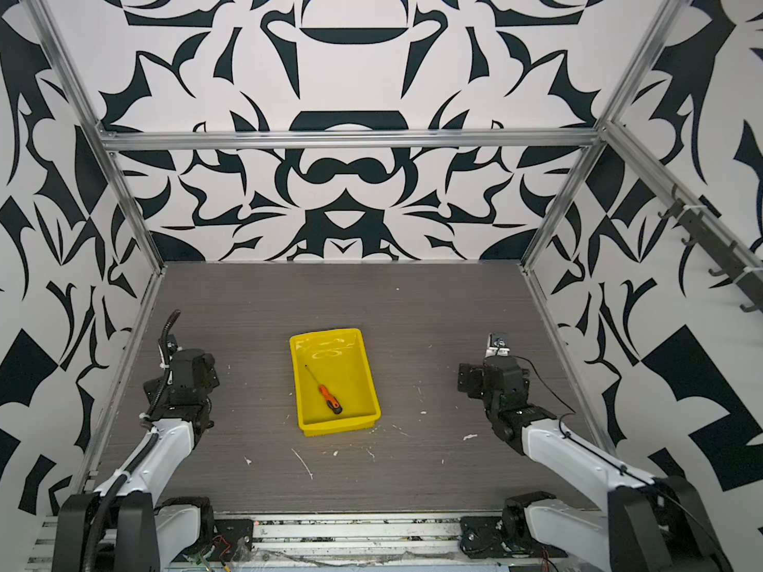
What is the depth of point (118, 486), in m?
0.449
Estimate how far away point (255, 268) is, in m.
1.238
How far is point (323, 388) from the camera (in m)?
0.949
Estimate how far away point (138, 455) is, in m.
0.503
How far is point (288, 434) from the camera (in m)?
0.893
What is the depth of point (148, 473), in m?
0.488
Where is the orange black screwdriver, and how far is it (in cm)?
(331, 404), 91.3 cm
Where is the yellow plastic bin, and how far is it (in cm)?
(336, 391), 94.6 cm
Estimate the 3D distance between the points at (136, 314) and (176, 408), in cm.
64.4
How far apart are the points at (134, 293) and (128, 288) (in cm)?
3.5
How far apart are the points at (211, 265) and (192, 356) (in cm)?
63.3
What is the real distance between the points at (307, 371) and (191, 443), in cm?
41.4
